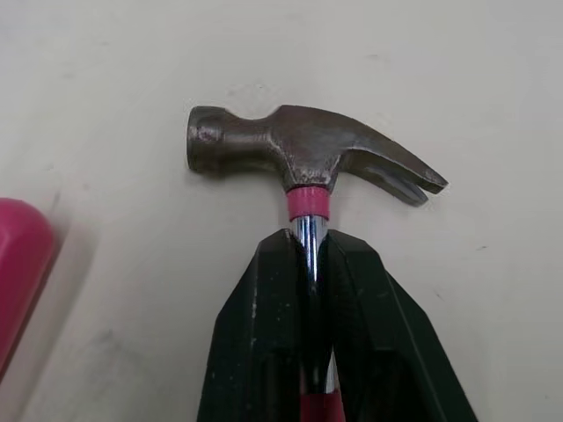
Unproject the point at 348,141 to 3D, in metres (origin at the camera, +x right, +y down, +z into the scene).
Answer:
(0.021, -0.021, 0.103)

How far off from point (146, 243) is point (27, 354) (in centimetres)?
4.0

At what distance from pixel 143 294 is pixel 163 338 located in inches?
0.54

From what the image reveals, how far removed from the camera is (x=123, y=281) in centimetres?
9.7

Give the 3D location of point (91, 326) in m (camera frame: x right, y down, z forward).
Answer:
(-0.051, 0.031, 0.092)

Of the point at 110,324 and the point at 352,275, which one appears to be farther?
the point at 110,324

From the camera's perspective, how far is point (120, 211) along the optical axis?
104 mm

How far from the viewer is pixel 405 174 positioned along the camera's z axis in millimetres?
104

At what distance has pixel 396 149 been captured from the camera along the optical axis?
0.341 feet

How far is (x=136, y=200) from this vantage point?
105mm

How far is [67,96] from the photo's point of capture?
0.117 meters

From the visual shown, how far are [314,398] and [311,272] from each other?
0.030m

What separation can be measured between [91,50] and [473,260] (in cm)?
14.9

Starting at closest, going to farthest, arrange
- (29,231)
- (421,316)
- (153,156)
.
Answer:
(421,316)
(29,231)
(153,156)

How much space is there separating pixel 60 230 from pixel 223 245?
0.049m

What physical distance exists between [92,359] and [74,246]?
0.105 ft

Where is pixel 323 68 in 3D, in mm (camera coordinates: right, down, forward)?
(16, -53, 125)

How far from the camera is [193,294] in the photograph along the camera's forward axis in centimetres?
9.7

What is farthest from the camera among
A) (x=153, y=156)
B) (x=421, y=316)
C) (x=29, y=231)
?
(x=153, y=156)

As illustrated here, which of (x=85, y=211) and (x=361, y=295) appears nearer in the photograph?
(x=361, y=295)

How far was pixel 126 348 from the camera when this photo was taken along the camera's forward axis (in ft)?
0.299

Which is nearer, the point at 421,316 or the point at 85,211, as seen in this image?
the point at 421,316

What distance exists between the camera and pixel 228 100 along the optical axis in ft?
0.388
